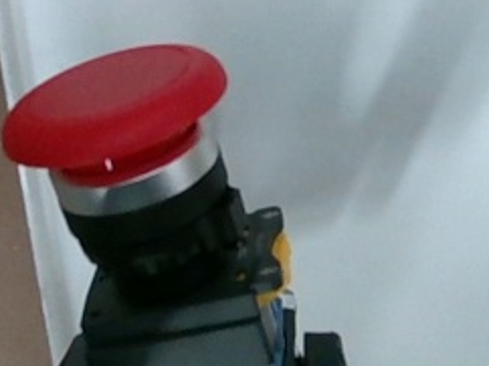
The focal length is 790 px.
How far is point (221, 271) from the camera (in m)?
0.145
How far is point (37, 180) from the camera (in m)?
0.278
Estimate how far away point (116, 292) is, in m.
0.148
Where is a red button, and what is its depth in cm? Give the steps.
Position in the image: (116, 116)
Edge pixels: (11, 157), (225, 76)
Size in the image = √((225 − 11)² + (157 − 76)²) = 229 px
Physical size ≈ 4.2 cm
Distance = focal length × physical size ÷ size in the image = 790 × 4.2 ÷ 229 = 14.5 cm
